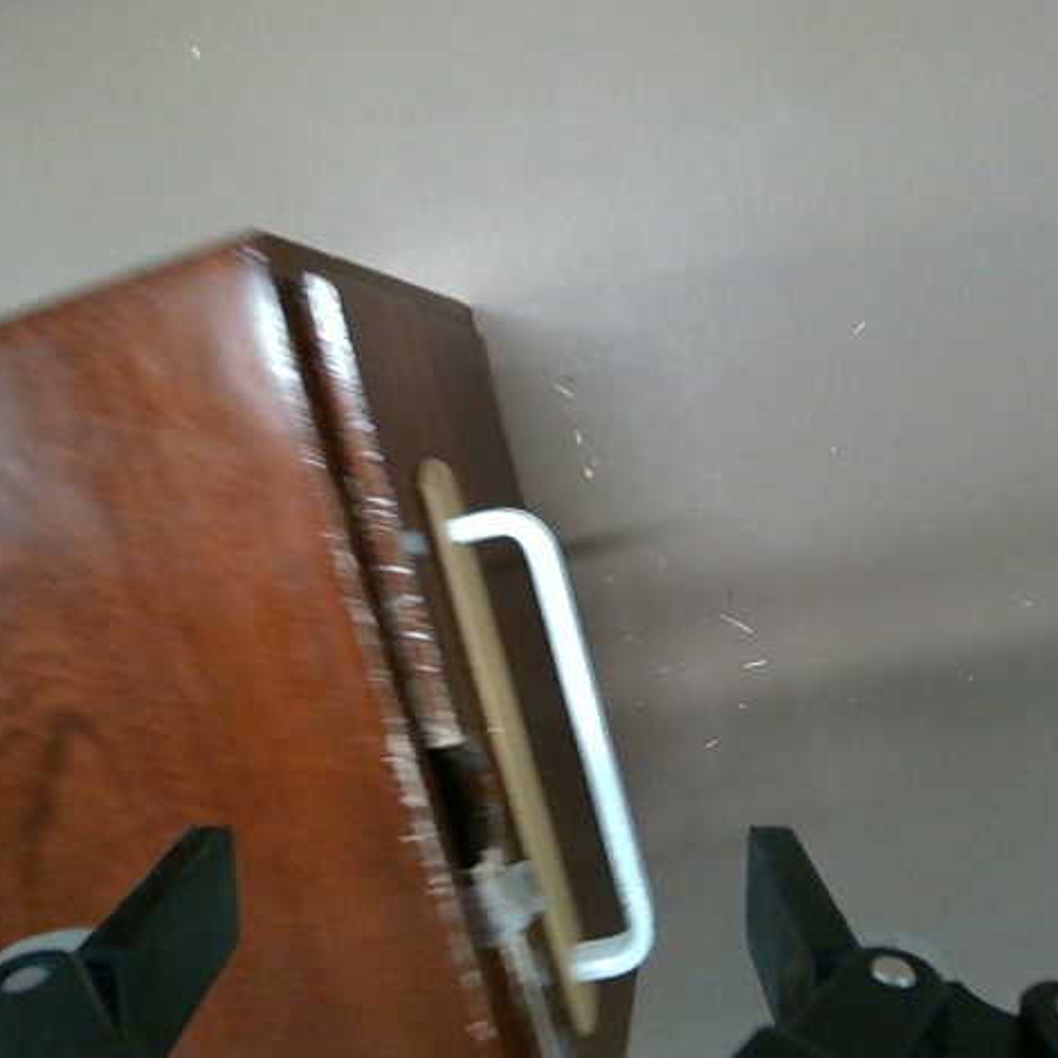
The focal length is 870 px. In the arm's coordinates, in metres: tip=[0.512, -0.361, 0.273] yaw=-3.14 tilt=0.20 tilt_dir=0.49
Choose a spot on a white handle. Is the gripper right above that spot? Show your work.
White handle: pixel (598, 958)
Spot straight below the gripper: (581, 654)
Gap right in the image ≈ 0.007 m
Gap up in the image ≈ -0.100 m
Image right, in the arm's axes = (cos(yaw), sin(yaw)) = (cos(-3.14), sin(-3.14)) = (-1.000, -0.002)
Image up, in the arm's axes = (-sin(yaw), cos(yaw)) = (0.002, -1.000)
Move = gap right × image right + gap up × image up = 0.007 × (-1.000, -0.002) + (-0.100) × (0.002, -1.000) = (-0.007, 0.100) m
New position = tip + move = (0.512, -0.361) + (-0.007, 0.100) = (0.505, -0.261) m
Distance to move = √((-0.007)² + 0.100²) = 0.100 m
Lined up (within 0.02 m)? 0.100 ≥ 0.02, so no
